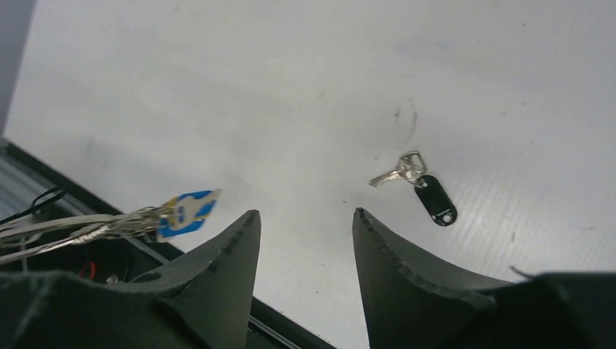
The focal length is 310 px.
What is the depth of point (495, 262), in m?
0.260
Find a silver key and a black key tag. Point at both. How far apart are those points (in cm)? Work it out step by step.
Silver key: at (409, 170), depth: about 28.6 cm
Black key tag: at (435, 199), depth: about 27.6 cm
Gap in the image plane: about 3.3 cm
Depth gap = 28.6 - 27.6 = 1.0 cm
Distance = sqrt(gap in the image plane^2 + depth gap^2) = sqrt(3.3^2 + 1.0^2) = 3.4 cm
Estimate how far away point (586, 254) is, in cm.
23.8
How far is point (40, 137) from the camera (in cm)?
48.6
